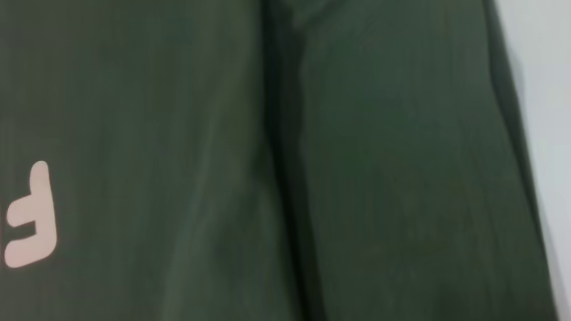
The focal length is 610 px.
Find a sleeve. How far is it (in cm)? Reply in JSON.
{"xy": [402, 172], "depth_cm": 21.6}
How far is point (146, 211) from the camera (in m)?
0.26
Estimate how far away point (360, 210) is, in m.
0.22
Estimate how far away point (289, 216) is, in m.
0.23
